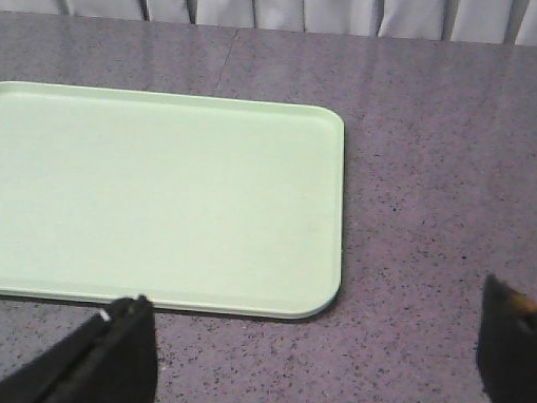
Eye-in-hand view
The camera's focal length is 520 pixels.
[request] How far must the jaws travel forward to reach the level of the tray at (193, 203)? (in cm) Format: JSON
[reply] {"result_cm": 29.7}
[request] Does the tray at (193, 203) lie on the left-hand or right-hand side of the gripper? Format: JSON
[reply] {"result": "left"}
